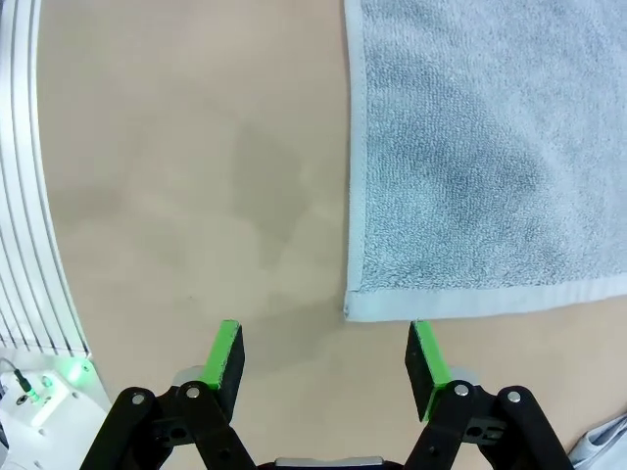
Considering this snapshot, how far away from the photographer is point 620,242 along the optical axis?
176mm

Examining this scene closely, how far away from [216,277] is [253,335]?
0.04 metres

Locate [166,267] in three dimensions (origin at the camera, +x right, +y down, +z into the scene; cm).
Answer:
(-7.8, 1.3, 17.5)

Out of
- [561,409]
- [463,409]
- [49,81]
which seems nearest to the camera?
[463,409]

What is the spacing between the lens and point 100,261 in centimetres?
17.3

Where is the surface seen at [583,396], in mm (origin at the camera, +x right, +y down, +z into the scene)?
(237, 135, 227)

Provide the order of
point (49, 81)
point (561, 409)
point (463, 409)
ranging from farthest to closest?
point (561, 409), point (49, 81), point (463, 409)

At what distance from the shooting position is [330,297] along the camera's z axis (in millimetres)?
182

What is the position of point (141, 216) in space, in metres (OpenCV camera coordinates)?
(-0.088, -0.013, 0.165)

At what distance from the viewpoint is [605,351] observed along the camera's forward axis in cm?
21.0

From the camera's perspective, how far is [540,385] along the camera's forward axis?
8.47 inches

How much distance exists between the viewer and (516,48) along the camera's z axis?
13.8 centimetres

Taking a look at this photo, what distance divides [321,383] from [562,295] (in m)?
0.16

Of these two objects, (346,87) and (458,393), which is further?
(346,87)

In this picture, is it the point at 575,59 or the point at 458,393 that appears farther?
the point at 575,59

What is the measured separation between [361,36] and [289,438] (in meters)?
0.24

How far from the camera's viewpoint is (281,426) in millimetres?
216

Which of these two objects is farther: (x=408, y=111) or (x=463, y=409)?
(x=408, y=111)

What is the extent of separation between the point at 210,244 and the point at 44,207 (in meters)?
0.27

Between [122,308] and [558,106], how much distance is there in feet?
0.88

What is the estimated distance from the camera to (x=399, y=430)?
221 millimetres

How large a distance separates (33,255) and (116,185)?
0.28m

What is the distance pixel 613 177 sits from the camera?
161mm
